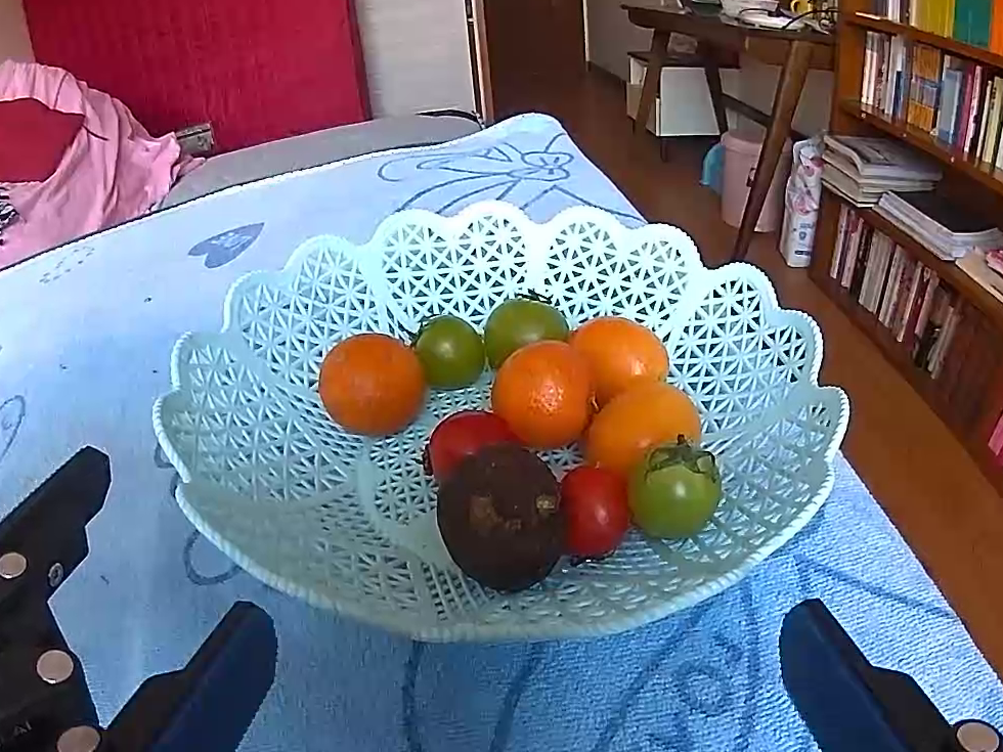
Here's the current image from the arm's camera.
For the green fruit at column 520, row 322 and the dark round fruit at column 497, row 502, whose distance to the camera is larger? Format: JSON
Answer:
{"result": "green fruit"}
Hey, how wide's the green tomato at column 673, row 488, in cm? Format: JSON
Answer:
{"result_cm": 2.6}
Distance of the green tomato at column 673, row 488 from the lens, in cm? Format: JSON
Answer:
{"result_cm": 16.9}
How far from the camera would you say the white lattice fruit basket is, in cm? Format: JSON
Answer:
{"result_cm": 19.8}
